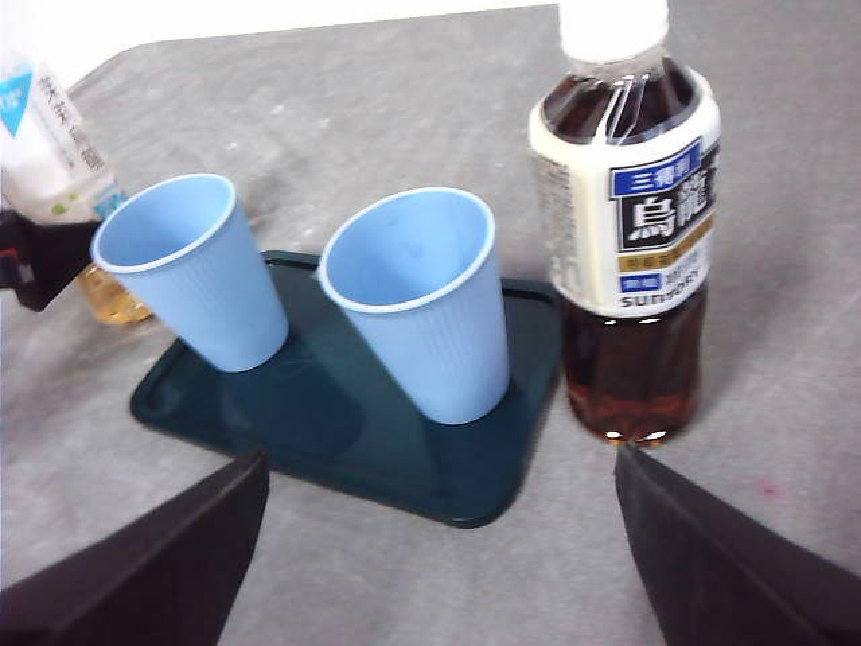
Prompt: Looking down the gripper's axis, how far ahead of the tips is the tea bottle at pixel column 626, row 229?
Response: ~0.093 m

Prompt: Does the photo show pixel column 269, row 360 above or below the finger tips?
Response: Above

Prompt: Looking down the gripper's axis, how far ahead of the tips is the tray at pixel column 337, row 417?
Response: ~0.204 m

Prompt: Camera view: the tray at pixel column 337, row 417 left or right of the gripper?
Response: Left

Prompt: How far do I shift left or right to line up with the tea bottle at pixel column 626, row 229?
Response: Right by 0.060 m

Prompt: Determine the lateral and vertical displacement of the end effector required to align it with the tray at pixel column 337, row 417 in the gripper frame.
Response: Left by 0.061 m, down by 0.108 m

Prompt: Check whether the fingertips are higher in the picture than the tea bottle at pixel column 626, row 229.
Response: No

